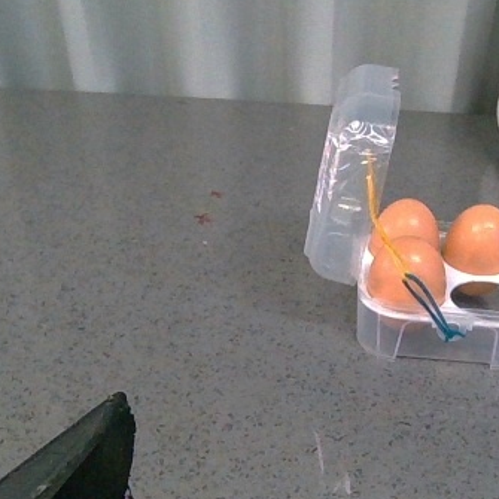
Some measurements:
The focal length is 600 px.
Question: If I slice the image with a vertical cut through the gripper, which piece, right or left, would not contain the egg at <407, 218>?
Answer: left

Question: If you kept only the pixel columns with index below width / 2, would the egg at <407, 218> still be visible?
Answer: no

